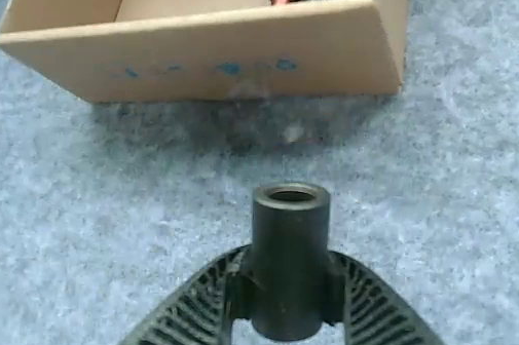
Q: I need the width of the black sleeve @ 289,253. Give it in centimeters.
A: I'd say 2.1 centimeters.
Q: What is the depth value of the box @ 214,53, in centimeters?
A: About 16.3 centimeters.
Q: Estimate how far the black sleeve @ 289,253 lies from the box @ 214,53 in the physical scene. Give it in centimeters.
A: Around 8.9 centimeters.
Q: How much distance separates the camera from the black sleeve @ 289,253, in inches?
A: Roughly 4.1 inches.
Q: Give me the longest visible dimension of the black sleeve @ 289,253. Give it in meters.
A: Maybe 0.037 meters.
